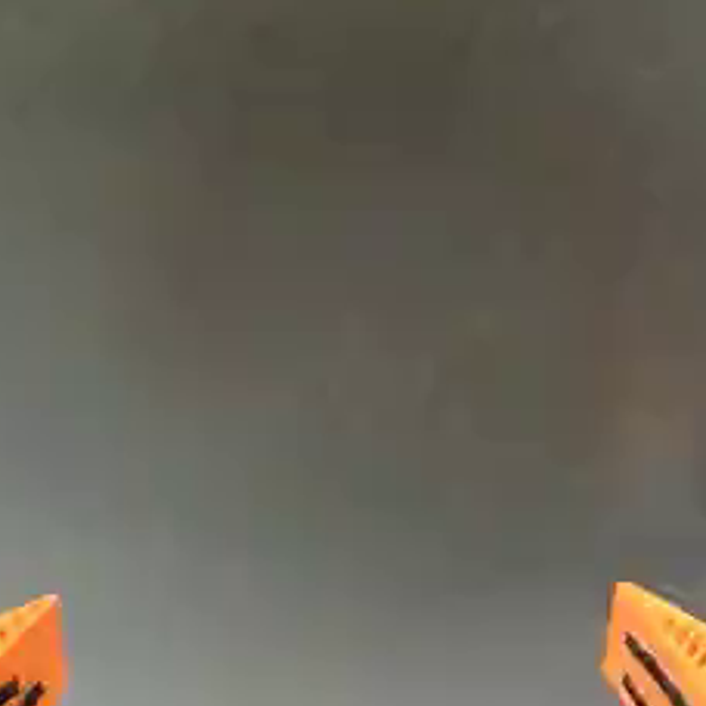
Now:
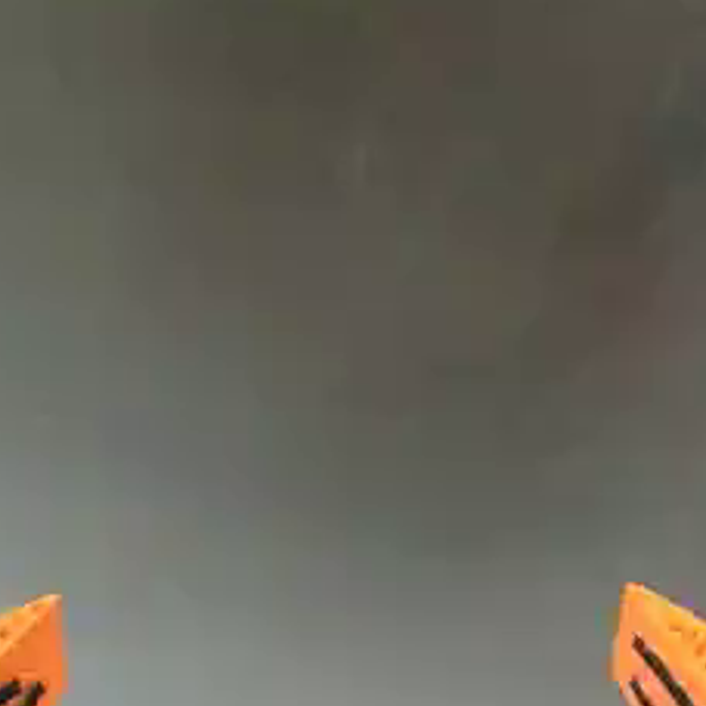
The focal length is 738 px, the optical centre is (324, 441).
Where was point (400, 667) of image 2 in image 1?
out of view
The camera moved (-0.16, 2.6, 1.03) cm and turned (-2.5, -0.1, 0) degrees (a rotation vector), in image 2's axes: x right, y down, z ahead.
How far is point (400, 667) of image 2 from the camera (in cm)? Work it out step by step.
Match in image 1: out of view, so can't triangulate
Estimated depth ≈ 28.9 cm
